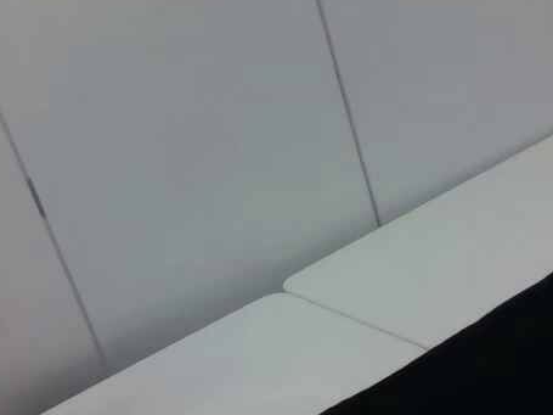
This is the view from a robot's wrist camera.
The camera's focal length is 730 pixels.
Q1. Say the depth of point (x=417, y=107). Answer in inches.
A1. Roughly 38.9 in from the viewpoint.

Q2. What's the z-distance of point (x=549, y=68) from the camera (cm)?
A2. Looks like 108.5 cm.

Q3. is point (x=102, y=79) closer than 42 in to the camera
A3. Yep.

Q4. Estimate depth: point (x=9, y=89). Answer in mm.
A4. About 756 mm.

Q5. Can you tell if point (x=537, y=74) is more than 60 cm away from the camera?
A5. Yep.

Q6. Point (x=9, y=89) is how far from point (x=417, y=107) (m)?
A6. Around 0.518 m.

